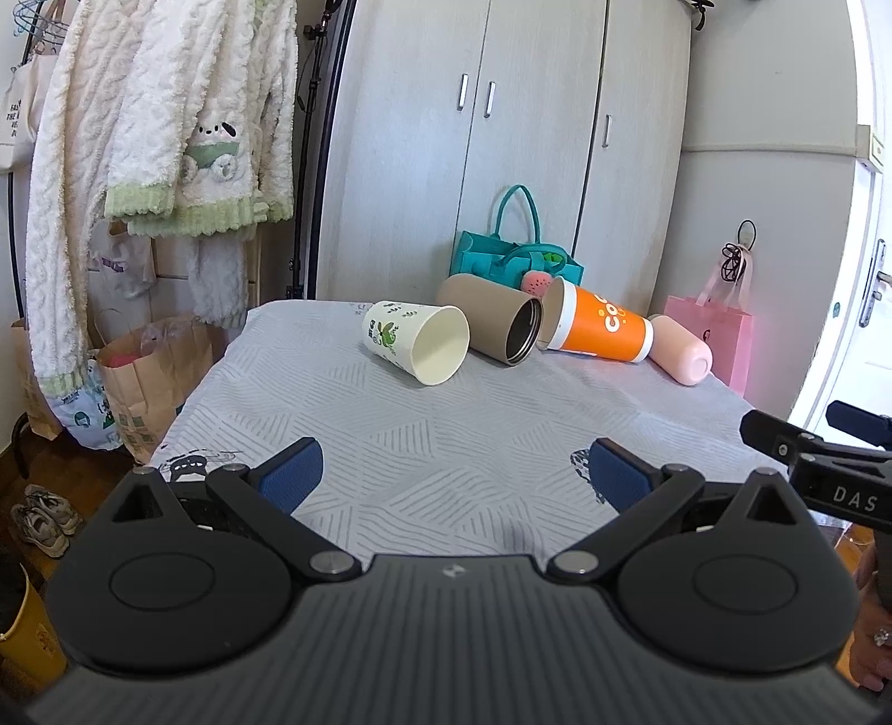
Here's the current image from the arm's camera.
<question>Suppose the fingers open to 32 mm. Is the tan metal-lined tumbler too wide to slip between them?</question>
<answer>yes</answer>
<question>Imagine someone sliding the pink cup over to the tan metal-lined tumbler. Right or left, in the image?</question>
<answer>left</answer>
<question>For a robot that picked up the pink cup, which way would it carry it to reach the teal bag at pixel (516,262), left or right in the frame?</question>
<answer>left</answer>
<question>which direction in depth does the teal bag at pixel (516,262) travel to get to the pink cup: farther from the camera or closer to it?</question>
<answer>closer</answer>
<question>Compared with the tan metal-lined tumbler, is the teal bag at pixel (516,262) closer to the camera or farther from it?</question>
<answer>farther</answer>
